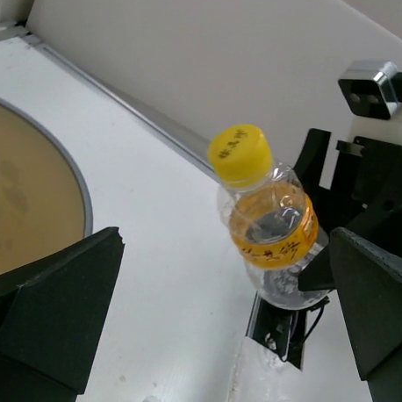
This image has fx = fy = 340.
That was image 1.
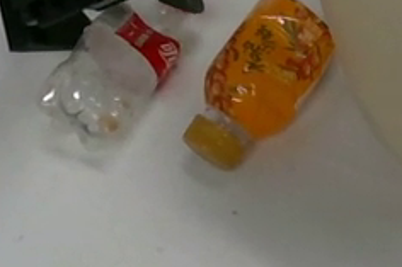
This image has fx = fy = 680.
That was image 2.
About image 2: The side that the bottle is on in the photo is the right.
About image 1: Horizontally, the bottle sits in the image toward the right.
